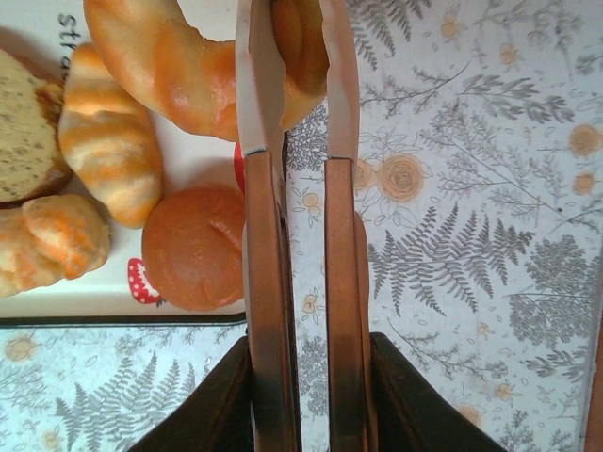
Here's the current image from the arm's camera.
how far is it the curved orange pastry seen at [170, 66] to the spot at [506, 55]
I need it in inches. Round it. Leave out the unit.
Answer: 12
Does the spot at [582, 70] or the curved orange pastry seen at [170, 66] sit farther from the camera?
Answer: spot at [582, 70]
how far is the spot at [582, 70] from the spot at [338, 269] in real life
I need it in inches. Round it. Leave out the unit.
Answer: 15
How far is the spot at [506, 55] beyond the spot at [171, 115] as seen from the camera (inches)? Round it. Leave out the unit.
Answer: 7
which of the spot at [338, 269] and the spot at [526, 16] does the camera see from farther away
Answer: spot at [526, 16]
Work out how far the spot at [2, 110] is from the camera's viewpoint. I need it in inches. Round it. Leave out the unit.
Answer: 10
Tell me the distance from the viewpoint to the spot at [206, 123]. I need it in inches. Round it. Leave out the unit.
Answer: 5
